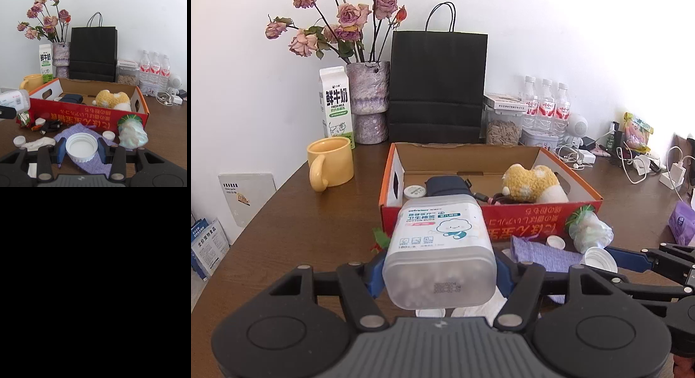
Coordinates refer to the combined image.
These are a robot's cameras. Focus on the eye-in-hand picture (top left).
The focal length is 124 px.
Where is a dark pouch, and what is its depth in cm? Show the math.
Position in the image: (71, 98)
Edge pixels: (62, 97), (82, 99)
Span in pixels = √((82 − 62)² + (99 − 97)²) = 20 px
Actual span ≈ 6.8 cm
Depth = focal length × actual span ÷ span in pixels = 124 × 6.8 ÷ 20 = 42.2 cm
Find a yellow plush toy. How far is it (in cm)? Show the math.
Position in the image: (112, 99)
Edge pixels: (95, 97), (130, 102)
Span in pixels = √((130 − 95)² + (102 − 97)²) = 35 px
Actual span ≈ 10.1 cm
Depth = focal length × actual span ÷ span in pixels = 124 × 10.1 ÷ 35 = 35.8 cm
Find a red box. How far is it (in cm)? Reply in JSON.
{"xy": [81, 114], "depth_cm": 29.0}
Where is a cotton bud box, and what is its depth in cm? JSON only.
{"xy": [7, 99], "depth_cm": 17.2}
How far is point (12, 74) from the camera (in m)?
1.030
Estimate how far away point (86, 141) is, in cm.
13.5
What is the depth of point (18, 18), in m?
0.744
